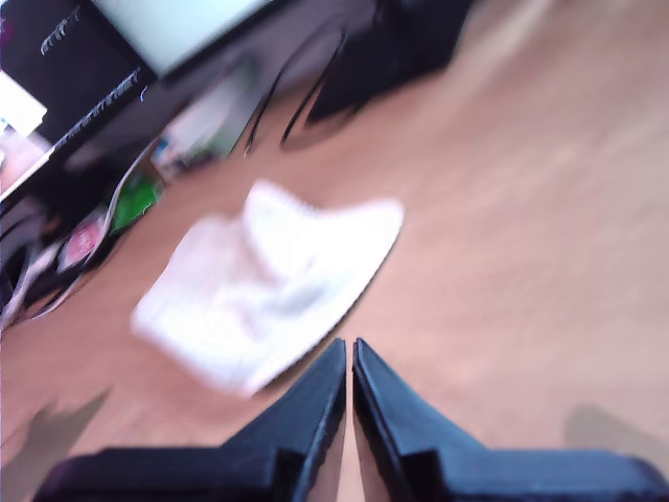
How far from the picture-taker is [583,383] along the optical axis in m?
0.180

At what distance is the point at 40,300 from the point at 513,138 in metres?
0.749

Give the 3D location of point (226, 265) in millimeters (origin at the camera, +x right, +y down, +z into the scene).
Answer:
(-92, 9, 379)

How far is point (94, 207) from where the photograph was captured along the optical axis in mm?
801

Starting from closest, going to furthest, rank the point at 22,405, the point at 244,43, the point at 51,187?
the point at 22,405 < the point at 244,43 < the point at 51,187

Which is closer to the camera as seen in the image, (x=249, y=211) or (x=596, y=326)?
(x=596, y=326)

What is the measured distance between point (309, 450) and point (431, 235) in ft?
0.726

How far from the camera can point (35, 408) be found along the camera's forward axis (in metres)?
0.504

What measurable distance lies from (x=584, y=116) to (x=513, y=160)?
0.044 metres

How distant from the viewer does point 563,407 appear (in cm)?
17.9

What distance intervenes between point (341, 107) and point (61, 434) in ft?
1.339

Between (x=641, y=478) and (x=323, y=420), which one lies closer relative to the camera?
(x=641, y=478)

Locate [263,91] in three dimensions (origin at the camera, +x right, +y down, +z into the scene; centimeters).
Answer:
(-11.3, -23.7, 69.3)

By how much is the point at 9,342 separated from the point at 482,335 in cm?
76.3

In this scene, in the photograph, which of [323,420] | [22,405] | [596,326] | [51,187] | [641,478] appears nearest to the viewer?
[641,478]

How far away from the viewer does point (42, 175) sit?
0.665 m

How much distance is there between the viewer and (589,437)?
6.59 inches

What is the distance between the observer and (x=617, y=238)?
20.9 cm

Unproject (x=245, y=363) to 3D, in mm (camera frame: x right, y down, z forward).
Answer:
(-58, 66, 286)

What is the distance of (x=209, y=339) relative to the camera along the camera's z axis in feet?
1.024

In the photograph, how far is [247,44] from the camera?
25.32 inches

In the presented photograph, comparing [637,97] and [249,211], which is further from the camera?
[249,211]

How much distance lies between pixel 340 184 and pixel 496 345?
221 mm
